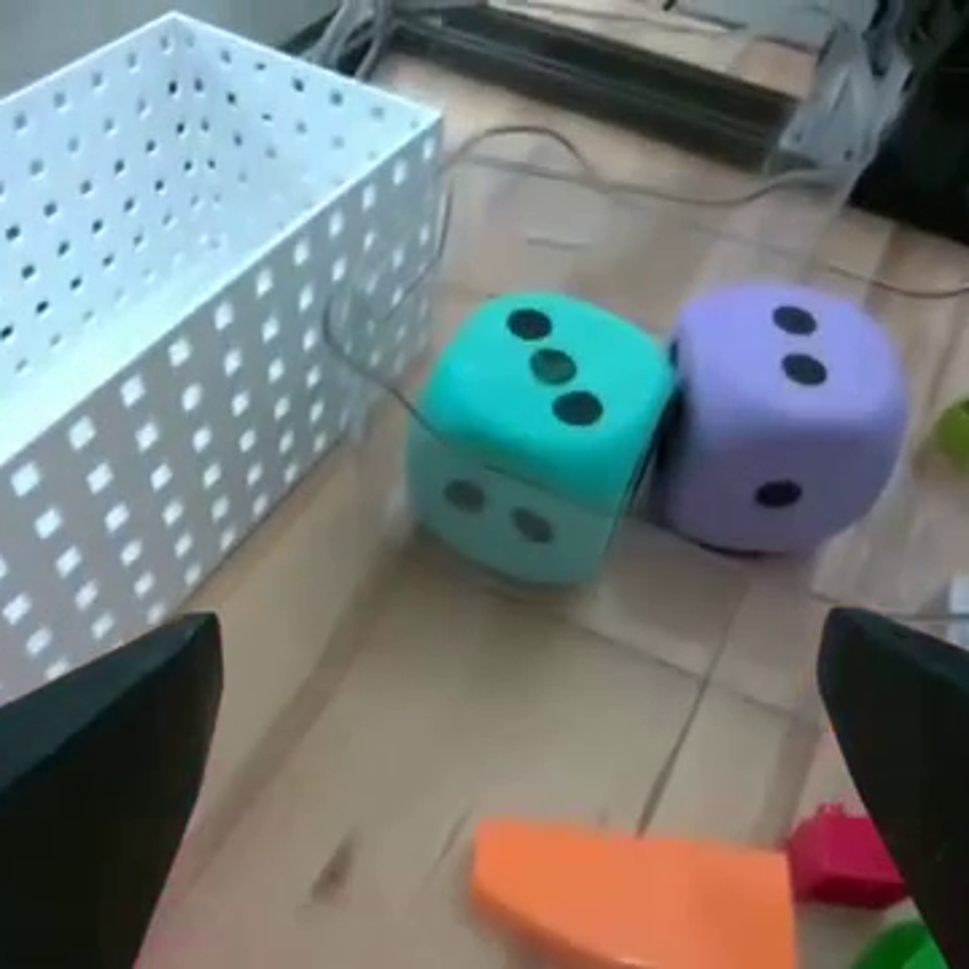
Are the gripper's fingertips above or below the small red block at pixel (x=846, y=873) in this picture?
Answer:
Above
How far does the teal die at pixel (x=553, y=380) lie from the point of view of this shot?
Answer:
About 30.9 cm
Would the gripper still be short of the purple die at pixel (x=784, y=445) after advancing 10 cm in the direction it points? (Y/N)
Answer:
Y
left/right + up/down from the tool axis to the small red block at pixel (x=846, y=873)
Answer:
Right by 11.0 cm; down by 14.2 cm
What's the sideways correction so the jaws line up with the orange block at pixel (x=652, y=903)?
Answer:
Right by 4.9 cm
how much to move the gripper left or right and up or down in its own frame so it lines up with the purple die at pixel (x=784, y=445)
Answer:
Right by 11.0 cm; down by 3.6 cm
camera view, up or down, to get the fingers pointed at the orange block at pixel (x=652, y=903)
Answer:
Down
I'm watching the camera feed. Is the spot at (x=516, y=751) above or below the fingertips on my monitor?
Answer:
Below
